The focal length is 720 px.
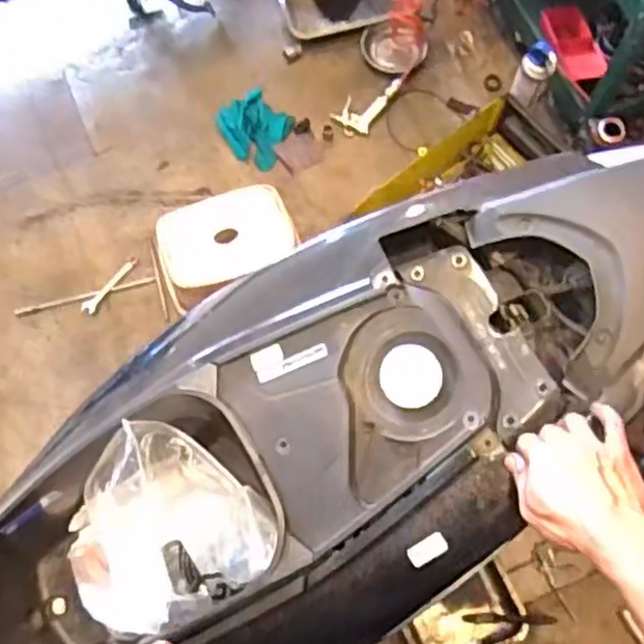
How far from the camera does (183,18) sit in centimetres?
181.3

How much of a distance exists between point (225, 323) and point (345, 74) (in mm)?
1214

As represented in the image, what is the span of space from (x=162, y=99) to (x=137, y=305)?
0.553m

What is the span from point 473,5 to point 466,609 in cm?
146.5

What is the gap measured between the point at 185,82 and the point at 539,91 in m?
0.832

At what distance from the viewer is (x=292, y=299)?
2.406ft

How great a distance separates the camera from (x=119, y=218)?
1.636 meters

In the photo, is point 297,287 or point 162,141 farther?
point 162,141

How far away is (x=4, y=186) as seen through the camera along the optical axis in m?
1.647

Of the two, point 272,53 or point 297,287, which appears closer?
point 297,287

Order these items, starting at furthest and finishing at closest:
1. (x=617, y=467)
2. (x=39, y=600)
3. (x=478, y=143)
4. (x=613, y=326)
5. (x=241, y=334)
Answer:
(x=478, y=143) > (x=39, y=600) > (x=241, y=334) > (x=613, y=326) > (x=617, y=467)

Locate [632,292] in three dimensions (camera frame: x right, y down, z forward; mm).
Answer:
(273, -25, 641)

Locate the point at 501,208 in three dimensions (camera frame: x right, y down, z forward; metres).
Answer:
(0.171, -0.108, 0.692)

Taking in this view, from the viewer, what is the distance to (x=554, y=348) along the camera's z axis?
30.01 inches

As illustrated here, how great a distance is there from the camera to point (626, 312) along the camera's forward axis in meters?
0.640

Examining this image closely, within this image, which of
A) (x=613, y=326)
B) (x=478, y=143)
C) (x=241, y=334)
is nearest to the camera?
(x=613, y=326)

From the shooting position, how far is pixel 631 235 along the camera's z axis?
648 millimetres

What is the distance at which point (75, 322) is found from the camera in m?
1.541

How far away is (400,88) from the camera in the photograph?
1.729 m

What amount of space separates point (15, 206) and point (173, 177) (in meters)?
0.364

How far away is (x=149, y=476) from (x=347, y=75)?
1.338 metres

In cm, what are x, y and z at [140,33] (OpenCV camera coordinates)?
(-45.3, -71.8, 180.0)

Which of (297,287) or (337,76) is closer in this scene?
(297,287)
